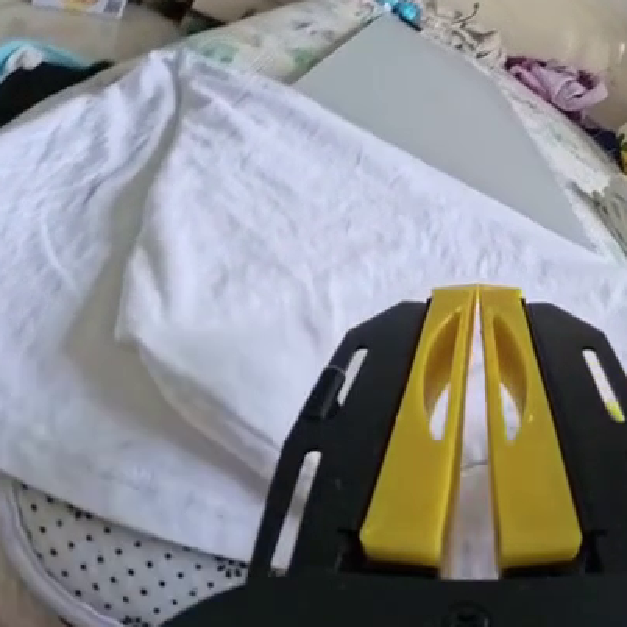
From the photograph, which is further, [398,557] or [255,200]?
[255,200]

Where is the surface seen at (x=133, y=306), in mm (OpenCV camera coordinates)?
(-70, -2, 169)

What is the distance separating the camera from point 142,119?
0.273 meters

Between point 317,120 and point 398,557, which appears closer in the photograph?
point 398,557

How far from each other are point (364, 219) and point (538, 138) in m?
0.849

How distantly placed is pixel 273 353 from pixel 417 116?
0.433 m

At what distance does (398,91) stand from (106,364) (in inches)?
21.29

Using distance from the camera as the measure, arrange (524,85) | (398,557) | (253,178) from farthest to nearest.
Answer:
(524,85), (253,178), (398,557)

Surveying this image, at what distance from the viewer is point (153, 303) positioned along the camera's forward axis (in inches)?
6.85

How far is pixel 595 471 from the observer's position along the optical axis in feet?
0.200

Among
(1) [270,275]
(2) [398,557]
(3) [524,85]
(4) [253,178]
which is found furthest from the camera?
(3) [524,85]

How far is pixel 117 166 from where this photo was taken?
0.230 metres

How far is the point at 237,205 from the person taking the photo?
9.39 inches

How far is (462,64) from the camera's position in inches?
42.09

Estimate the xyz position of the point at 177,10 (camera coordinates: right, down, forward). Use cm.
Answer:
(-63.1, -113.1, 148.9)

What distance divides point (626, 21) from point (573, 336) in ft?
7.695

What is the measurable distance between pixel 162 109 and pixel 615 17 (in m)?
2.225

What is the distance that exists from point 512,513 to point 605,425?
1.01 inches

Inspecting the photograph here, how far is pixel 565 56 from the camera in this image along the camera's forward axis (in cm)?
157.6

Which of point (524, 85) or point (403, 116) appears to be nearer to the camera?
point (403, 116)

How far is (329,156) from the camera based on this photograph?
1.040ft

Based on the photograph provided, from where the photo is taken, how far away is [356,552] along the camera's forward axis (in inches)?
2.66

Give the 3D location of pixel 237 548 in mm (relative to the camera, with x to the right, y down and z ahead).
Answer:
(-27, 70, 126)
